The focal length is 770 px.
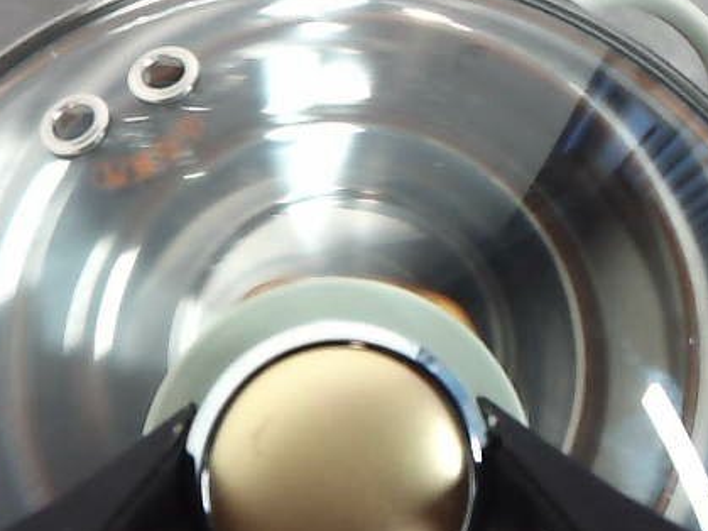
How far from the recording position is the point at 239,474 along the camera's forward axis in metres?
0.10

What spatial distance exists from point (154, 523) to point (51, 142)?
0.11 metres

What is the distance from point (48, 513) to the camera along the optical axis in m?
0.09

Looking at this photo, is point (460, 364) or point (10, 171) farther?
point (10, 171)

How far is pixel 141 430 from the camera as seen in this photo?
0.659 feet

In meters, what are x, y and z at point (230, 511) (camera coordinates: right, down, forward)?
(-0.017, 0.034, 0.105)

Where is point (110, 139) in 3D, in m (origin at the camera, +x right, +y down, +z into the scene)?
(-0.059, -0.030, 0.184)

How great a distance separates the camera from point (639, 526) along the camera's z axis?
8.8cm

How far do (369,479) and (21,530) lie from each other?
0.04 metres

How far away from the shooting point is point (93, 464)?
19.1 centimetres

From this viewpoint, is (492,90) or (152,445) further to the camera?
(492,90)

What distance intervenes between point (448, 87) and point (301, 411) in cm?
11.6

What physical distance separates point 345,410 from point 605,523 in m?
0.04

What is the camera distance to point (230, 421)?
10.7 centimetres

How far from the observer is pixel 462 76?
19.4cm

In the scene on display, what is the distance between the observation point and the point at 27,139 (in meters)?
0.18

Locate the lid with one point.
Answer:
[342, 119]
